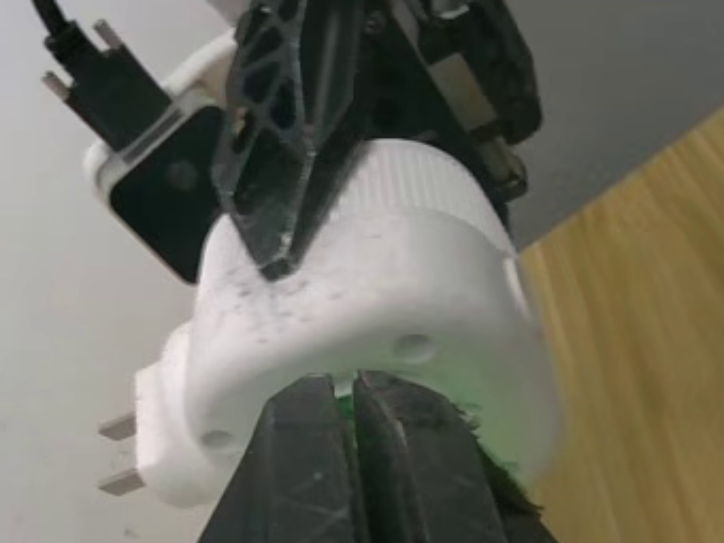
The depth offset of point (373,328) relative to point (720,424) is -297 mm.
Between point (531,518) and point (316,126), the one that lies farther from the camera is point (316,126).
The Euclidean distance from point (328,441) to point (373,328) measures 33 mm.
